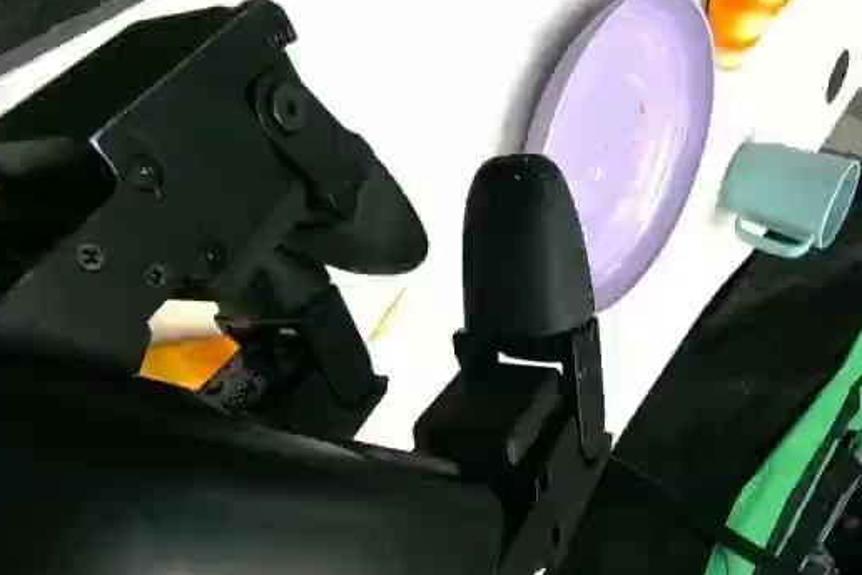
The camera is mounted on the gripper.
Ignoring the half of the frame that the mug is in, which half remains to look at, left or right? Left
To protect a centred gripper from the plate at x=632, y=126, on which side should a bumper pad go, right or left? Right
